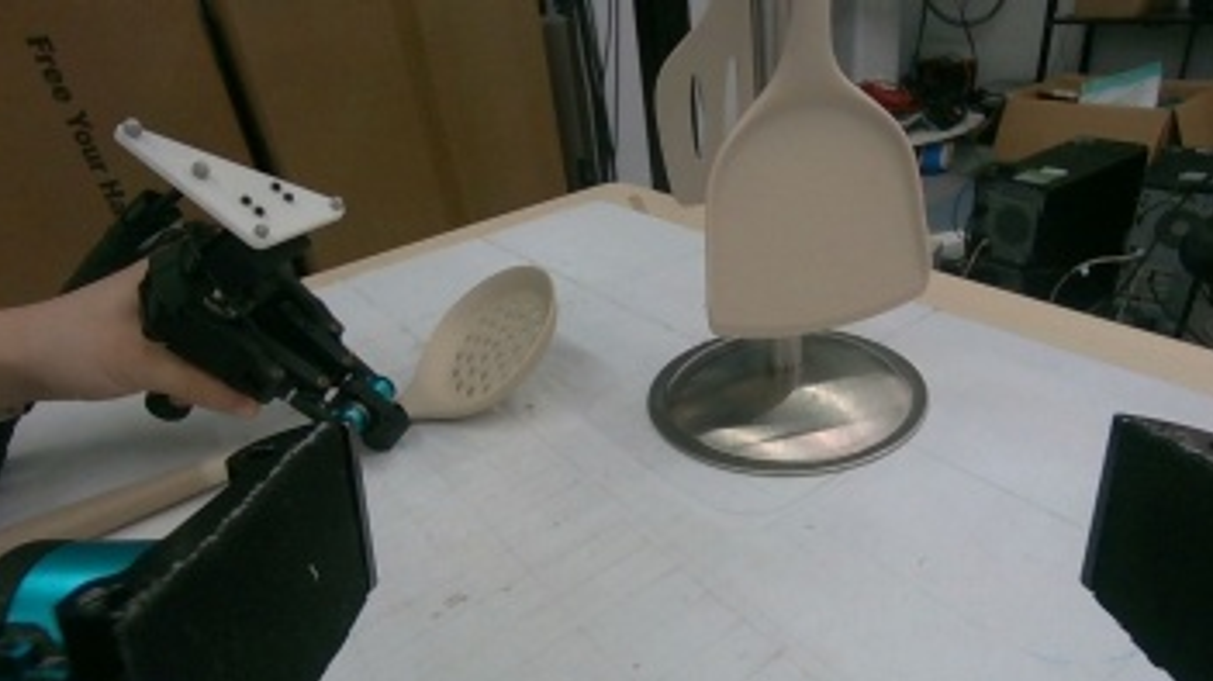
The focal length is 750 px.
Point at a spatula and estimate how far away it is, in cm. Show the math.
Position in the image: (817, 216)
Opposite edges: (715, 173), (915, 162)
Size in pixels = √((915 − 715)² + (173 − 162)²) = 200 px
Actual size ≈ 8.1 cm
Depth = focal length × actual size ÷ size in pixels = 750 × 8.1 ÷ 200 = 30.4 cm
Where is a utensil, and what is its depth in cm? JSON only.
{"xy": [492, 337], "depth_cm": 46.0}
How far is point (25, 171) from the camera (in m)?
1.524
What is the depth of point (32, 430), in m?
0.475
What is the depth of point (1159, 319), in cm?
157.4
